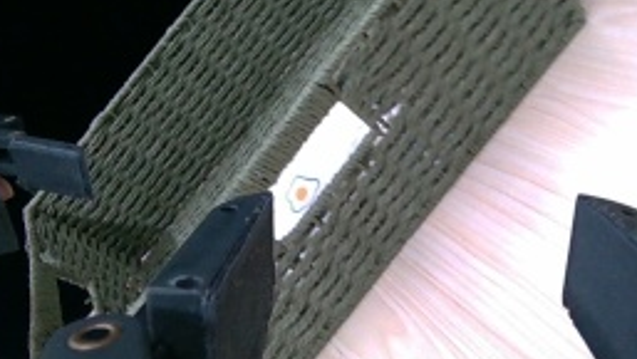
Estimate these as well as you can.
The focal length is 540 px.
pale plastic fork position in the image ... Not found.
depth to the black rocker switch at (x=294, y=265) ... No black rocker switch in this image.
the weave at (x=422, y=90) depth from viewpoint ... 30.1 centimeters.
